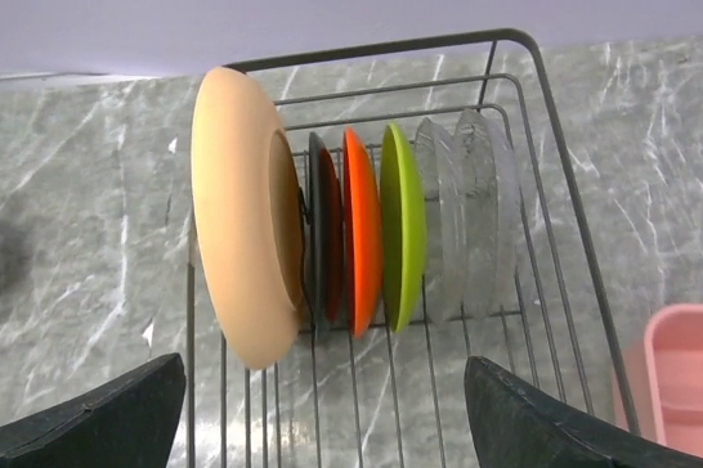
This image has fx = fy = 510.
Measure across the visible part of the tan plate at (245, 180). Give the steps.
Real size ~ 17.6 cm
Edge pixels: (235, 72), (260, 368)
Size in pixels = sqrt((260 - 235)**2 + (368 - 72)**2) = 297 px
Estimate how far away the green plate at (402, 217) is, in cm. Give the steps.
Real size ~ 12.3 cm
Edge pixels: (400, 130), (406, 324)
Size in pixels = sqrt((406 - 400)**2 + (324 - 130)**2) = 194 px
Depth = focal length * real size / size in pixels = 510 * 12.3 / 194 = 32.3 cm
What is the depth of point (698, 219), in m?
0.428
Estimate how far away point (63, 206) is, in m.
0.500
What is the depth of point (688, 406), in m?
0.375
